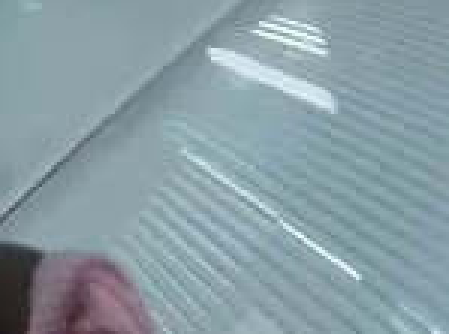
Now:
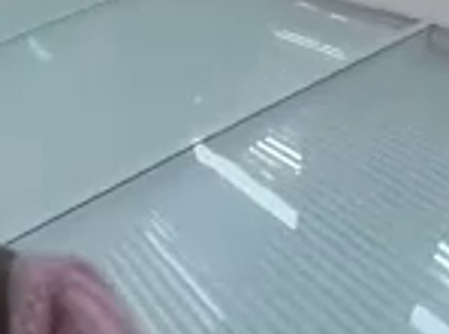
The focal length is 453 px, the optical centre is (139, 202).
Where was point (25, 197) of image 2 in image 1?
[39, 139]
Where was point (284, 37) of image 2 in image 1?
out of view
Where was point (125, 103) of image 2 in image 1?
[121, 21]
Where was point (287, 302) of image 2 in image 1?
[337, 179]
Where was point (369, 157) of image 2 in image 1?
[387, 17]
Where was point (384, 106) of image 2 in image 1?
out of view
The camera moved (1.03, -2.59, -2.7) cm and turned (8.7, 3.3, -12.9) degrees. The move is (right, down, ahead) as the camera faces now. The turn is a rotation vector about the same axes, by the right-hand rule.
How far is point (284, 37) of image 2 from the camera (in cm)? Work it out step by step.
Match in image 1: out of view, so can't triangulate
Depth ≈ 114.1 cm
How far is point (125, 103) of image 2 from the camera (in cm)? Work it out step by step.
Match in image 1: (121, 21)
Lens distortion: too large to triangulate
Depth ≈ 103.2 cm
